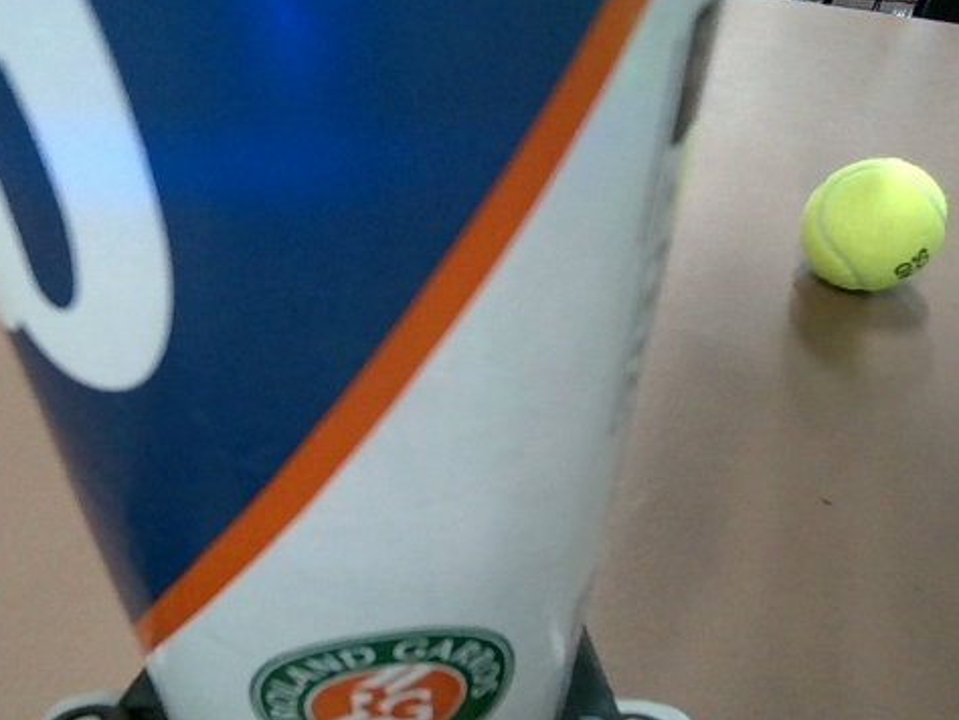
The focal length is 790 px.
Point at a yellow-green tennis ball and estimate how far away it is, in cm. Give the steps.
Location: (875, 219)
Edges: (874, 158), (874, 290)
Size in pixels = 290 - 158 = 132 px
Actual size ≈ 7.0 cm
Depth = focal length * actual size / size in pixels = 790 * 7.0 / 132 = 41.9 cm
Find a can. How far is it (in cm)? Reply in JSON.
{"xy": [308, 172], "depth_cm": 5.0}
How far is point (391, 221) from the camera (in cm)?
5.3
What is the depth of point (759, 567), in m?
0.284
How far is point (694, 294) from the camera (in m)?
0.430
